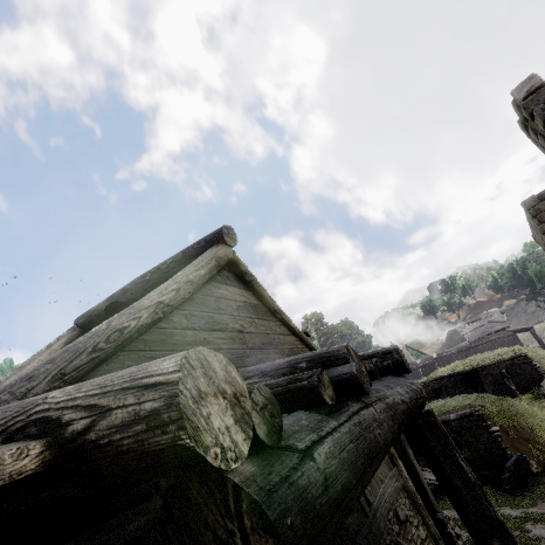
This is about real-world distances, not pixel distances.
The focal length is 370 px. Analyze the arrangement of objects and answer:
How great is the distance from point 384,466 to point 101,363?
7.60 metres

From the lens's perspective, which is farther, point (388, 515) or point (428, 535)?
point (428, 535)

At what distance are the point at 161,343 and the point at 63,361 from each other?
1.44 metres

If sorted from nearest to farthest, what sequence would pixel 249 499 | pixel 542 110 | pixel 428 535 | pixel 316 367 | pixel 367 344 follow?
pixel 249 499 → pixel 316 367 → pixel 542 110 → pixel 428 535 → pixel 367 344

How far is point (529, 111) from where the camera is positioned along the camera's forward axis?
27.6 feet

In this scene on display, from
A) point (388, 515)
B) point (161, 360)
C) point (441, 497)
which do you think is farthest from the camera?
point (441, 497)

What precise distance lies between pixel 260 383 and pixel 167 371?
69.9 inches

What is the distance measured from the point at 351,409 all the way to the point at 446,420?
62.8ft

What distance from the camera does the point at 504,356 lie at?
29904 millimetres

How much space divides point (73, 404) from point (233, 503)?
76 centimetres

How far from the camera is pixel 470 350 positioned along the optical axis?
166 feet

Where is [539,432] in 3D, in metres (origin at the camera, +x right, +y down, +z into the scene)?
(13.05, 7.89, 18.69)

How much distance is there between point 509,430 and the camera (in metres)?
17.7

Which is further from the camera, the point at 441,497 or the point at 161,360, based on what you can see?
the point at 441,497

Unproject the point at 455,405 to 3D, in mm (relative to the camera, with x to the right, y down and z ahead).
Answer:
(9367, 6898, 19459)

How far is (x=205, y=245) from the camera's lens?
7.00 m

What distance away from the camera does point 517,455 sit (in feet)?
52.6

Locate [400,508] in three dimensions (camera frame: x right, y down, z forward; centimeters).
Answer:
(284, 529, 820)

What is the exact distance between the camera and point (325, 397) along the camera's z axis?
2548 millimetres

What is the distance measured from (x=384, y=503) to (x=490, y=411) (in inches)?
542

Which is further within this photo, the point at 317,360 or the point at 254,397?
the point at 317,360

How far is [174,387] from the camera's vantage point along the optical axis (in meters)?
1.22

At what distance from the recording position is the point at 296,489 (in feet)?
4.48
